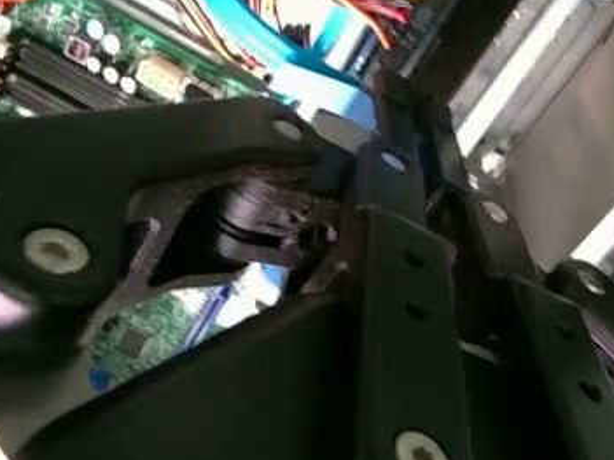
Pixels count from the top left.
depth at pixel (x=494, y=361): 9.5 cm
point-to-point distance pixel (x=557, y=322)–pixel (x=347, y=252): 3.1 cm
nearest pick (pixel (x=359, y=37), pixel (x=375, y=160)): pixel (x=375, y=160)
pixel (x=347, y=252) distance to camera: 9.7 cm
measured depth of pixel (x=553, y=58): 30.9 cm
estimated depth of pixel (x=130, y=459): 6.4 cm
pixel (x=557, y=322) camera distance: 9.6 cm
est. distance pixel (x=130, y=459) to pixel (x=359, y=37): 13.2 cm
